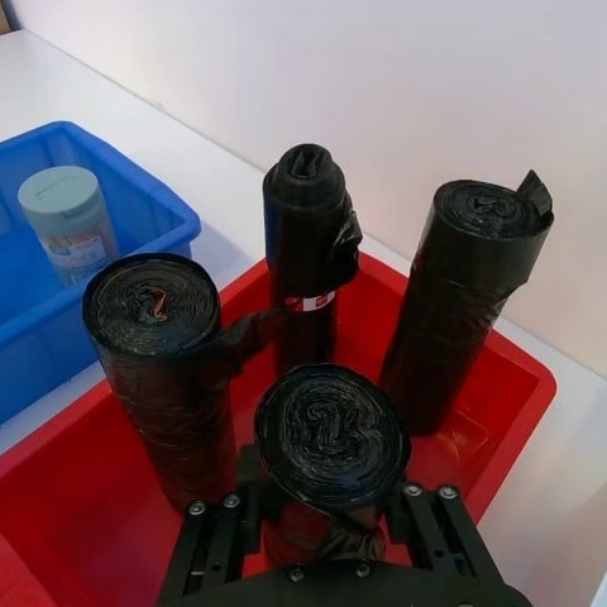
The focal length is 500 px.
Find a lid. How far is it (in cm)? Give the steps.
Pixel: (61, 199)
Endpoints: (25, 213), (98, 189)
Apparent span = sqrt((98 - 25)^2 + (213 - 189)^2) = 77 px
Actual span ≈ 4.6 cm
Distance from the camera = focal length * actual span / apparent span = 500 * 4.6 / 77 = 29.9 cm
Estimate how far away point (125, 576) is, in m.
0.254
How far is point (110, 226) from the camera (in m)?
0.350
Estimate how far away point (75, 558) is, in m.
0.256
